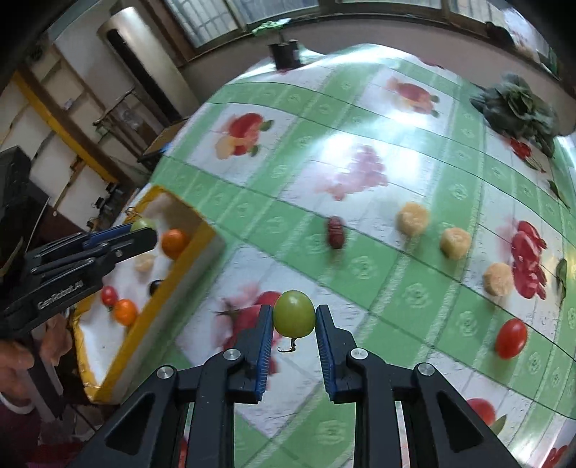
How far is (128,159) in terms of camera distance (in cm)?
147.6

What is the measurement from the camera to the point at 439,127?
0.22 m

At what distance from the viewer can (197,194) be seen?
0.975ft

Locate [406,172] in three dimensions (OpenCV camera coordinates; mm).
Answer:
(127, -90, 205)

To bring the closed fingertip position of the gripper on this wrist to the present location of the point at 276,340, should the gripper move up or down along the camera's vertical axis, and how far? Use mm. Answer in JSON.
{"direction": "down", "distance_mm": 35}

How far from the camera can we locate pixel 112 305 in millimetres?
246

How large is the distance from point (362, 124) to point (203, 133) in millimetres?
262

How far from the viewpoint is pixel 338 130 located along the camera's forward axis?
0.863ft

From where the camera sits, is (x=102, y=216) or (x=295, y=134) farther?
(x=102, y=216)

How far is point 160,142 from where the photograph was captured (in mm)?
1241

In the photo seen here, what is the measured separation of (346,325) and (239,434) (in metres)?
0.14

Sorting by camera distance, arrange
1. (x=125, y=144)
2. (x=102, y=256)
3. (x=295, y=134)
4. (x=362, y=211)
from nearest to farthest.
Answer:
(x=102, y=256) → (x=362, y=211) → (x=295, y=134) → (x=125, y=144)

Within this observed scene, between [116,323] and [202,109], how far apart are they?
41.2 centimetres

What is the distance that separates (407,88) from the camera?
251 millimetres

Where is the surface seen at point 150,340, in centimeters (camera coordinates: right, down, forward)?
(-15.5, 9.4, 19.9)

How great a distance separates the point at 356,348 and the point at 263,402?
0.12 meters

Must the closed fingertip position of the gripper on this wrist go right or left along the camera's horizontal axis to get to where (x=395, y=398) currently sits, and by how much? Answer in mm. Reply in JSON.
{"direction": "right", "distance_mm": 38}

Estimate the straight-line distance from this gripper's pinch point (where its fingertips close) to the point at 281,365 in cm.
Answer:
6.5

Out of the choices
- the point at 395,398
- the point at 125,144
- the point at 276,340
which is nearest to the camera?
the point at 395,398

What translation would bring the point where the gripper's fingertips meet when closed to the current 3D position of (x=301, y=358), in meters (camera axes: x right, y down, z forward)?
(0.008, 0.046, 0.035)

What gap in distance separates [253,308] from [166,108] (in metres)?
1.92

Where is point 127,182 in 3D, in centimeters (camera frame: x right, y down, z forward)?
(-141.5, -63.9, 148.2)

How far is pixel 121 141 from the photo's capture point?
3.720ft

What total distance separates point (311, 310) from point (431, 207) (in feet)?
0.53

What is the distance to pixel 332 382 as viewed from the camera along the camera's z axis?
0.225ft

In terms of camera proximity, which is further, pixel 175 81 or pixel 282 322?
pixel 175 81

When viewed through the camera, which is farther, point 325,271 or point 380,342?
point 325,271
